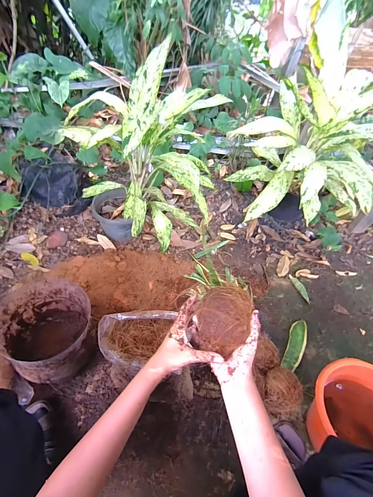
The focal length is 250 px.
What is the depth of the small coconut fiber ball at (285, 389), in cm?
74.3
